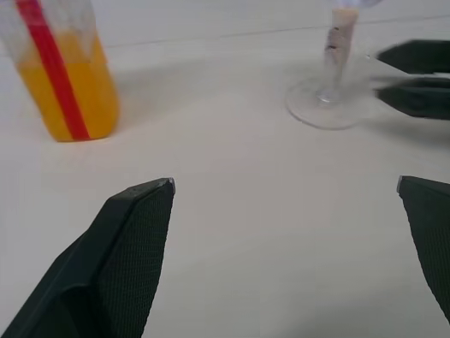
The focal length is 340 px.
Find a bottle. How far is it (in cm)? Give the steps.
Location: (42, 15)
Opposite edges: (10, 55), (96, 31)
Apparent size = √((96 - 10)² + (55 - 31)²) = 89 px
Real size ≈ 5.2 cm
Depth = focal length × real size / apparent size = 340 × 5.2 / 89 = 19.9 cm
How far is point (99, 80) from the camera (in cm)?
22.9
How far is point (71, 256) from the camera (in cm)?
6.2
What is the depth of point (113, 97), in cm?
25.2
